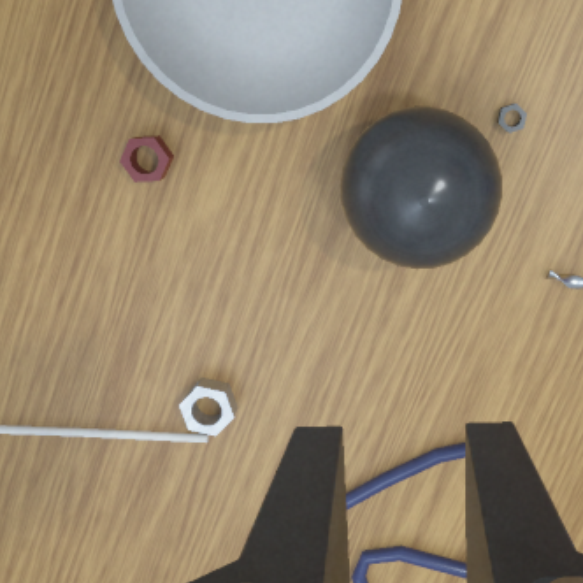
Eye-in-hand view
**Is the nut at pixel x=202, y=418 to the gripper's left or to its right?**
Left.

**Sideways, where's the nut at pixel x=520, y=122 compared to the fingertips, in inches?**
Right 1.8 in.

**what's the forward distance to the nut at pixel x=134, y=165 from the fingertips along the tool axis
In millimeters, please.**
237 mm.

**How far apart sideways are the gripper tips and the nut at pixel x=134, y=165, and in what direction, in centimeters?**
Left 9.8 cm.

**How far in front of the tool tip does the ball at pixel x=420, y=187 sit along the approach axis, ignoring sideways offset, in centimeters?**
18.7 cm.

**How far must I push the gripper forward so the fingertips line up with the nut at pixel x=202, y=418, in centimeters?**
23.6 cm.

